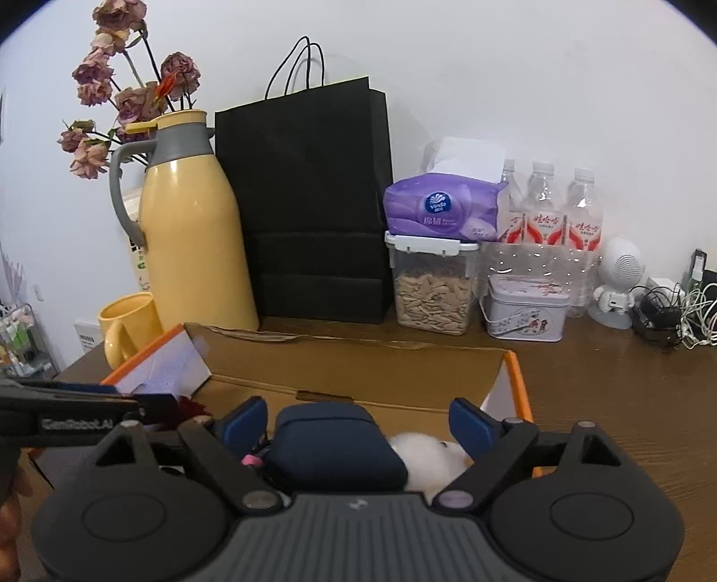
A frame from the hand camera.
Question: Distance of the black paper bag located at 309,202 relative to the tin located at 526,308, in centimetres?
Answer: 31.2 cm

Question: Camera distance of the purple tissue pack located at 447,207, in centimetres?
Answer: 34.4 cm

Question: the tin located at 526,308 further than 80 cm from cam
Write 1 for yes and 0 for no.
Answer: 0

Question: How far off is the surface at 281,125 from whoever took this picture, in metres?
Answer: 0.385 m

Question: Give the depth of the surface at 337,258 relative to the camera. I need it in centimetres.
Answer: 44.2 cm

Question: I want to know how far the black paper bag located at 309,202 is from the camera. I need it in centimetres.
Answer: 42.2 cm

